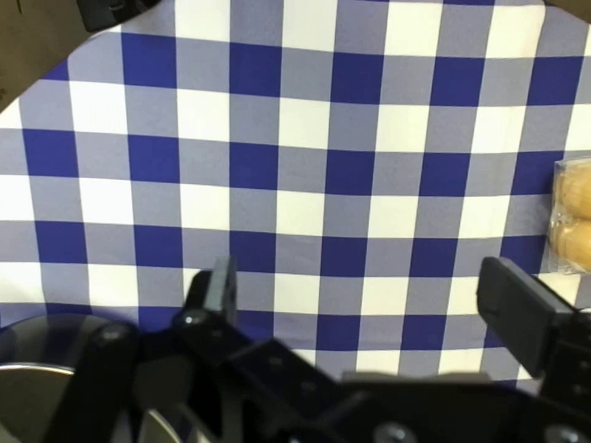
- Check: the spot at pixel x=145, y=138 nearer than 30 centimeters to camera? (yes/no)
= no
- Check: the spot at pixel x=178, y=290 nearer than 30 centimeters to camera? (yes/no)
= no
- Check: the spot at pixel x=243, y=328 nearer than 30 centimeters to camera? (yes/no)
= no
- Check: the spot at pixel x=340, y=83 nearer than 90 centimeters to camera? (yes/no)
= yes
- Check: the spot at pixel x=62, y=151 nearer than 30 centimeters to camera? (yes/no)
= no
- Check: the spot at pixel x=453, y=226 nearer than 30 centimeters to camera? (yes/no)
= no
